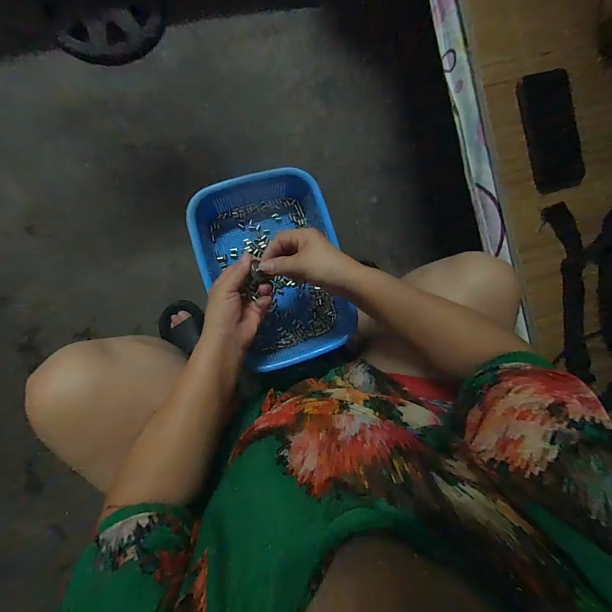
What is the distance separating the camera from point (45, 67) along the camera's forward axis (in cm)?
66.4

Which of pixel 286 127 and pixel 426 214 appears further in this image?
pixel 286 127

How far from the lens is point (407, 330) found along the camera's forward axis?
0.38 m

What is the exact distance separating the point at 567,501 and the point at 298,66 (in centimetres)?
101.4

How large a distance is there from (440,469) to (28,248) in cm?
93.3

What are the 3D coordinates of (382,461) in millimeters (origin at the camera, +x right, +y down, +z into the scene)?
(70, 141, 273)

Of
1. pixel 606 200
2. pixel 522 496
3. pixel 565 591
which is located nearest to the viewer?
pixel 565 591

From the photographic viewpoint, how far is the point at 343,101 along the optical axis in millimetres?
808

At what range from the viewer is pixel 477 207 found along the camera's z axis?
0.48 m

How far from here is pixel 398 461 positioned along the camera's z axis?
0.26m

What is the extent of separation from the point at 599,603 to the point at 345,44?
3.386ft

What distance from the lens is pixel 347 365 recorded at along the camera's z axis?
50.3 centimetres

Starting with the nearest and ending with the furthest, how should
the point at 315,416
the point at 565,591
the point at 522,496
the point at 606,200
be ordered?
1. the point at 565,591
2. the point at 522,496
3. the point at 315,416
4. the point at 606,200

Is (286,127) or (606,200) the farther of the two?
(286,127)

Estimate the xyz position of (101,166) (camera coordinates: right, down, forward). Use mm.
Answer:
(-510, -348, 749)

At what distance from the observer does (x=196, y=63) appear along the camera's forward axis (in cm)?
80.0

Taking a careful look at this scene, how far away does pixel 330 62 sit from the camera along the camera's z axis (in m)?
0.80

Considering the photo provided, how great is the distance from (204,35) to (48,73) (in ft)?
1.25

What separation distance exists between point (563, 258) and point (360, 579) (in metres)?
0.50

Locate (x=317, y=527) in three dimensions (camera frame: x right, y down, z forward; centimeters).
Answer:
(0.9, 17.1, 23.1)

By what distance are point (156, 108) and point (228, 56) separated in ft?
0.80

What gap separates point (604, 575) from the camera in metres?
0.16
